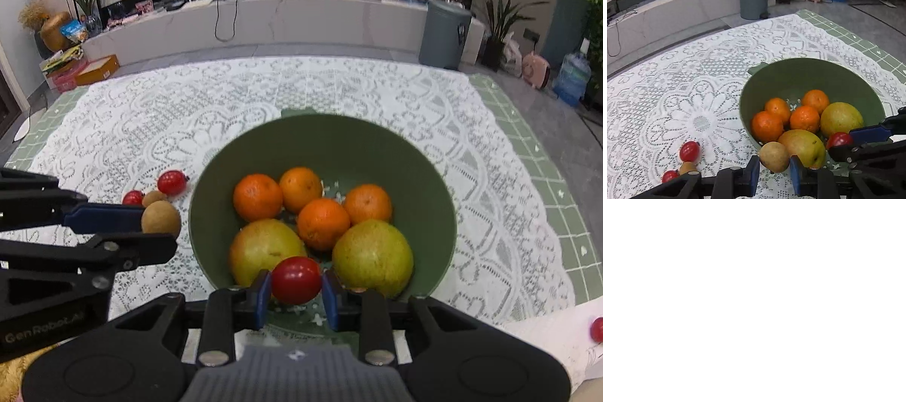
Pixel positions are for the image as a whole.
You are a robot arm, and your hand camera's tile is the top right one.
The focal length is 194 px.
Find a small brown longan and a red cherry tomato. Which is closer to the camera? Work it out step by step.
Small brown longan: pixel (773, 156), depth ≈ 15.3 cm
Red cherry tomato: pixel (838, 140), depth ≈ 19.6 cm
Depths: 15.3 < 19.6
Closer: small brown longan
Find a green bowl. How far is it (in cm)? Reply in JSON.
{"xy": [796, 71], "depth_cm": 31.5}
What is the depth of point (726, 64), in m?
0.423
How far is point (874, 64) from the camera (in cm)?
45.7
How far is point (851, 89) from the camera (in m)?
0.296
